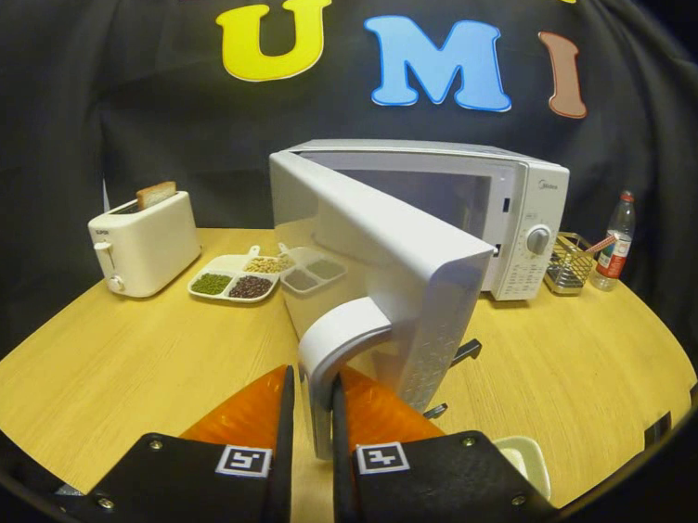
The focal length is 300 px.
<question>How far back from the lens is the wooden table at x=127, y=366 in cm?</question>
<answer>29.7</answer>
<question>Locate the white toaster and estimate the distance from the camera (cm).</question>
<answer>x=143, y=242, 42.0 centimeters</answer>
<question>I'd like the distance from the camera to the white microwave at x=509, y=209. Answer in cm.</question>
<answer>38.4</answer>
